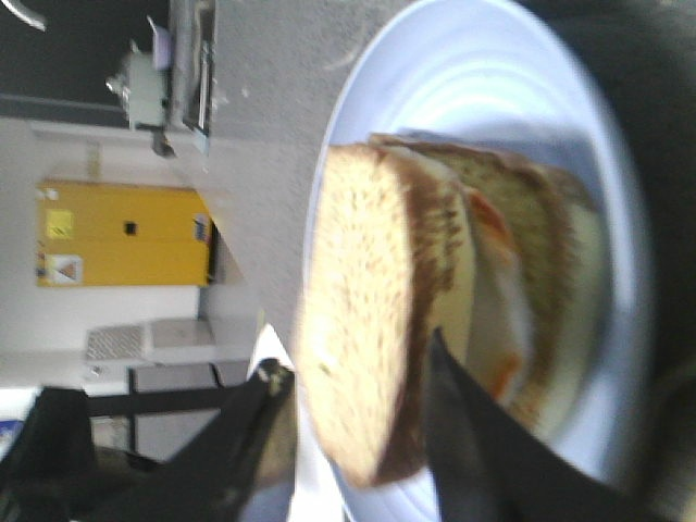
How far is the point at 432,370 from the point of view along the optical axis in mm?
104

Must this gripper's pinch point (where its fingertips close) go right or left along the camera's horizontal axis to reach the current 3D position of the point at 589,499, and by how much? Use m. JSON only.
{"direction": "right", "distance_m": 0.026}

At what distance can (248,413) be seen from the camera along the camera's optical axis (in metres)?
0.088

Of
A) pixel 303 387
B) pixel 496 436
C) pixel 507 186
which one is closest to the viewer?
pixel 496 436

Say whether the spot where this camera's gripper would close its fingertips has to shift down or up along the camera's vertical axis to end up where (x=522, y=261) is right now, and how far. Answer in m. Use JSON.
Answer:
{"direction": "up", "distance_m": 0.028}

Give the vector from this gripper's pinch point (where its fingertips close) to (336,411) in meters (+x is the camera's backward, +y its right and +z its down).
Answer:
(-0.050, -0.005, 0.019)

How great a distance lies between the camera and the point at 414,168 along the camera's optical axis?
14.9cm

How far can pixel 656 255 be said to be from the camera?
5.61 inches

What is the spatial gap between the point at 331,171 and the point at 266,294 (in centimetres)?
31.6

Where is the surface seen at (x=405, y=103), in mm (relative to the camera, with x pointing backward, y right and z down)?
(-245, 28, -66)

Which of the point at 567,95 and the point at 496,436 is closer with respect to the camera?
the point at 496,436

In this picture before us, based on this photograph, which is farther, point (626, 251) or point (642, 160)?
point (642, 160)

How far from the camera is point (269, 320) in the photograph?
480 mm

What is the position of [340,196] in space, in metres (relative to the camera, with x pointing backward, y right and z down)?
(-0.179, -0.001, -0.017)

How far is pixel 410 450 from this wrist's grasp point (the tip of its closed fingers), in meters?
0.035

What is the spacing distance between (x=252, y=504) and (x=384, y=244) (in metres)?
0.089

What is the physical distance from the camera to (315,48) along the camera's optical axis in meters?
0.386

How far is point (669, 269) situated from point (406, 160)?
74 mm

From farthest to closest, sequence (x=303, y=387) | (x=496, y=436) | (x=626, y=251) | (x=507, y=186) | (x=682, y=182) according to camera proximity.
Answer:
(x=303, y=387)
(x=507, y=186)
(x=682, y=182)
(x=626, y=251)
(x=496, y=436)

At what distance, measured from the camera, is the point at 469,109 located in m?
0.211

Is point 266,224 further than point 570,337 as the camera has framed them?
Yes

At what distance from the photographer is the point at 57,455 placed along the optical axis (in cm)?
33.4

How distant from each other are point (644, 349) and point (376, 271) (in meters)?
0.074

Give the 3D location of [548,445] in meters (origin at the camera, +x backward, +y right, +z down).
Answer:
(-0.153, 0.058, 0.056)

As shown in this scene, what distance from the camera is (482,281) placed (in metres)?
0.150

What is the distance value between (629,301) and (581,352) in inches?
1.06
